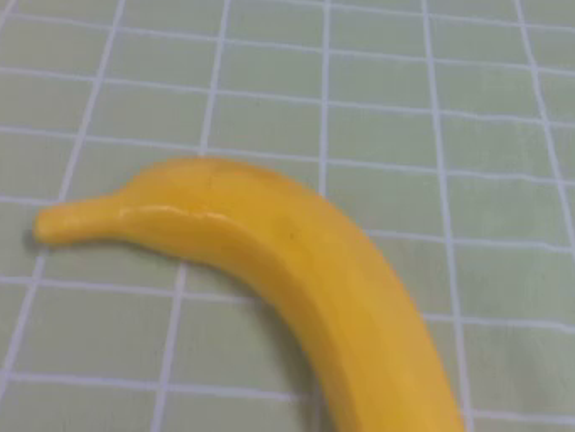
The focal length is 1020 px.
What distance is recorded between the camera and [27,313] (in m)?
0.344

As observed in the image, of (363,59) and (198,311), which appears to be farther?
(363,59)

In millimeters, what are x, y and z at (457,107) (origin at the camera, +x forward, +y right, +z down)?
(461, 77, -49)

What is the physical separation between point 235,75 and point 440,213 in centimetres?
12.4

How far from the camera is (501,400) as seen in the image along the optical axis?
1.092 ft

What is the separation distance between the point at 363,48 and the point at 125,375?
9.02 inches

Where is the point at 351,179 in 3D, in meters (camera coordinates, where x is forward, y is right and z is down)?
(0.413, 0.026, -0.015)

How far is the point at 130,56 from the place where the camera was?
469 millimetres

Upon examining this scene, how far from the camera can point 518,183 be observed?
1.376ft

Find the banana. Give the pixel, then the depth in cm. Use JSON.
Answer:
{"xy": [314, 301], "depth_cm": 32.1}

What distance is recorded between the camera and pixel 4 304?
0.346m

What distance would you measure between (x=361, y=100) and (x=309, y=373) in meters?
0.162

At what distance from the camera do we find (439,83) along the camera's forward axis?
18.69 inches

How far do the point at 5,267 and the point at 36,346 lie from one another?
1.49 inches

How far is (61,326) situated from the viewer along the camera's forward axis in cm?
34.1

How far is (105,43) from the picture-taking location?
476 mm

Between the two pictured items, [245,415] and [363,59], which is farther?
[363,59]

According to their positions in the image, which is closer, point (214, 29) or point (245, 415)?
point (245, 415)
